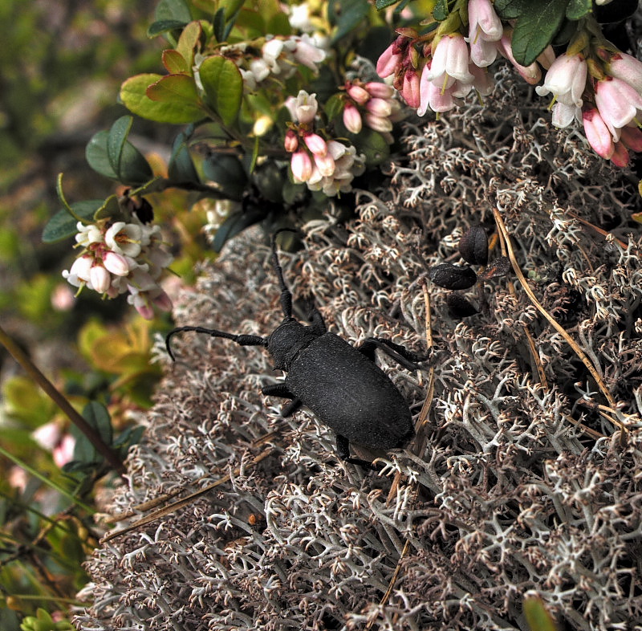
[request] From this photo, how wide is the flower cluster near (x=122, y=262)?
a) 2.6 centimetres
b) 1.3 centimetres
[reply] b
[request] From this photo, how wide is the green leaf near (x=157, y=107)?
[reply] 0.7 centimetres.
[request] Actual length of the green leaf near (x=157, y=107), please.
a) 1.3 centimetres
b) 2.4 centimetres
[reply] a
[request] In the real world, how long is the flower cluster near (x=122, y=262)?
a) 1.8 centimetres
b) 3.9 centimetres
[reply] a
